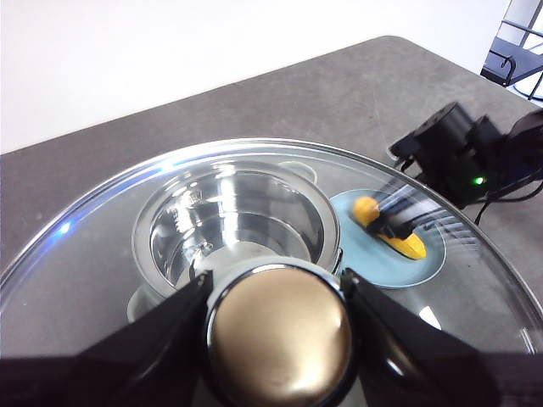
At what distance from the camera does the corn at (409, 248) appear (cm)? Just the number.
57.0
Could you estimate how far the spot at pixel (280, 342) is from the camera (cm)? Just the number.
9.6
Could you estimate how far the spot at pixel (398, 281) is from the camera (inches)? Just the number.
21.8
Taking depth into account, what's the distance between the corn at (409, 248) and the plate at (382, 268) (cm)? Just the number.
5.0
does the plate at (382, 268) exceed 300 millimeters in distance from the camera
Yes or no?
yes
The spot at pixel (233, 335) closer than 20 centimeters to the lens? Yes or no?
yes
